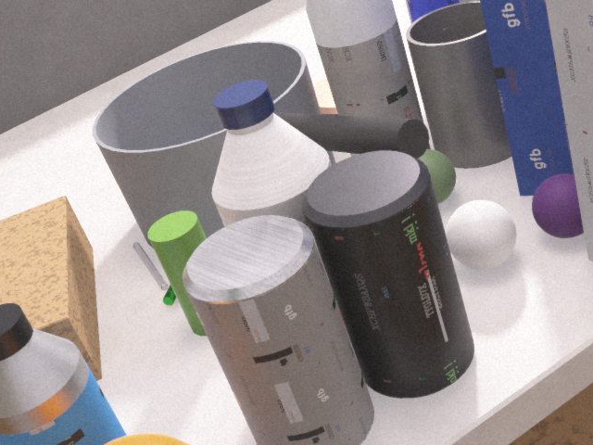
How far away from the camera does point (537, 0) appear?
53.7cm

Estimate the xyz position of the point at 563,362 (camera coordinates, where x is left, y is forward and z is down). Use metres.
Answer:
(-0.142, 0.487, 0.075)

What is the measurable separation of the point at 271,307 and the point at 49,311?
0.720 feet

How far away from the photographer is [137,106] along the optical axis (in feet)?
2.481

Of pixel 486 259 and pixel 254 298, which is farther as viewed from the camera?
pixel 486 259

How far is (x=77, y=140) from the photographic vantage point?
94.6 centimetres

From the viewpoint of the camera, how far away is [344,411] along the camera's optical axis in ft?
1.508

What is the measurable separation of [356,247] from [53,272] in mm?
264

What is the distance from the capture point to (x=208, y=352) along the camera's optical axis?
1.917 ft

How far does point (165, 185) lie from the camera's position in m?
0.647

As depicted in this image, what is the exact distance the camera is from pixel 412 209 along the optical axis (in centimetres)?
43.6

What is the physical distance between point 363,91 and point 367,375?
0.749ft

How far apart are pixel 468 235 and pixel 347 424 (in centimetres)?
14.6

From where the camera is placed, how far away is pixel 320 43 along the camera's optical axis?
2.108 feet

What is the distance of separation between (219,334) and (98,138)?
294mm

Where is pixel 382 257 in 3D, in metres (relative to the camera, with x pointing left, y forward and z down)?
(-0.041, 0.442, 0.017)

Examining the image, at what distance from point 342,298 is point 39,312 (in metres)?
0.218

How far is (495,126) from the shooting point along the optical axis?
2.141ft

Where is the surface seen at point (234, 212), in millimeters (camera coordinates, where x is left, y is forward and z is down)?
(33, 487, -5)
